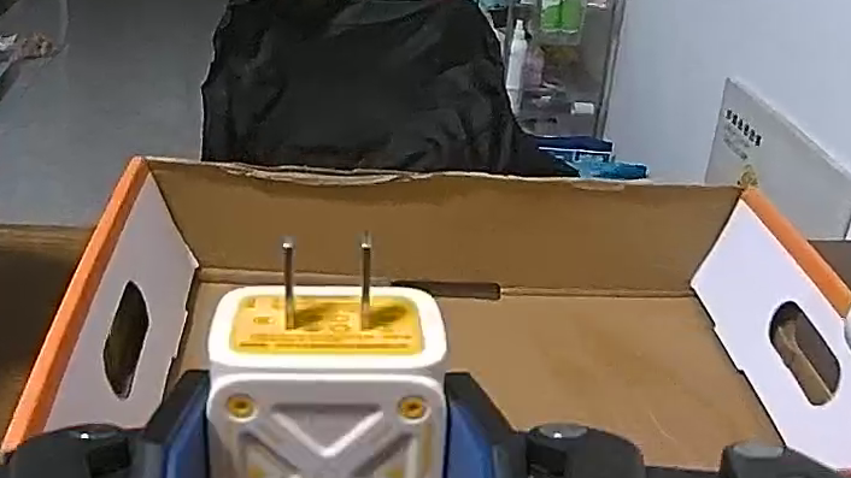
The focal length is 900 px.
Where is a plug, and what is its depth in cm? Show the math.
Position in the image: (327, 428)
Opposite edges: (211, 409), (446, 409)
Size in the image = 446 - 211 = 235 px
Actual size ≈ 3.6 cm
Distance = focal length · actual size / size in the image = 900 · 3.6 / 235 = 13.8 cm
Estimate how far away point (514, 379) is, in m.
0.414
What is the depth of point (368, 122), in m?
1.492
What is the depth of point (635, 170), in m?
1.743
